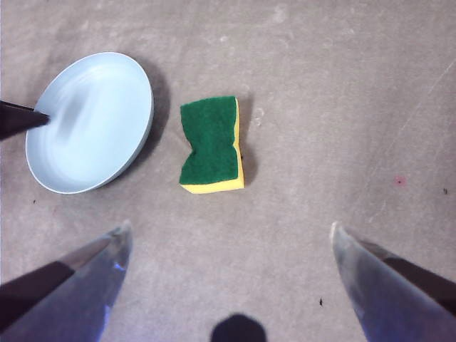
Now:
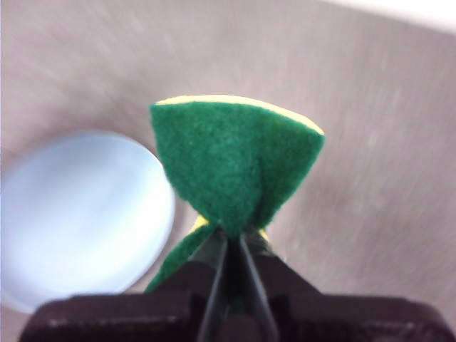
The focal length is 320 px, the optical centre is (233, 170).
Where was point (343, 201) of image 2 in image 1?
[311, 48]
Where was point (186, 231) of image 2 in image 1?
[174, 120]
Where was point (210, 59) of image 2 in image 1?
out of view
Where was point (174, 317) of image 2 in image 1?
on the gripper
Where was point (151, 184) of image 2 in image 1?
[137, 90]
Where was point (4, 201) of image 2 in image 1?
[38, 136]
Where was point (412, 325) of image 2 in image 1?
on the gripper
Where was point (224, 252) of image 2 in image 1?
on the gripper
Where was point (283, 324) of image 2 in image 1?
on the gripper
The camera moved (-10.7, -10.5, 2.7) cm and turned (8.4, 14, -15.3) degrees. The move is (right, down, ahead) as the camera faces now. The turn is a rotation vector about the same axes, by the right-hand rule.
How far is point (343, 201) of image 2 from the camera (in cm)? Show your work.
In image 1: (311, 48)
Lens distortion: small
Corrected for the turn = (311, 48) rotated by (-8.4, -14, 15.3) degrees = (252, 115)
Shift in x = 252 - 343 = -91 px
Pixels from centre = 252 - 233 = 19 px
Depth = (focal length * move right - pixels from centre * move ahead) / shift = (320 * (-10.7) - 19 * 2.7) / (-91) = (-3424 - 51.3) / (-91) = -3475.3 / (-91) = 38.2 cm
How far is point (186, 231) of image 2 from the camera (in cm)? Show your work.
In image 1: (174, 120)
Lens distortion: small
Corrected for the turn = (174, 120) rotated by (-8.4, -14, 15.3) degrees = (101, 140)
Shift in y = 140 - 231 = -91 px
Pixels from centre = 140 - 170 = -30 px
Depth = (focal length * move down - pixels from centre * move ahead) / shift = (320 * (-10.5) - (-30) * 2.7) / (-91) = (-3360 - (-81)) / (-91) = -3279 / (-91) = 36.0 cm
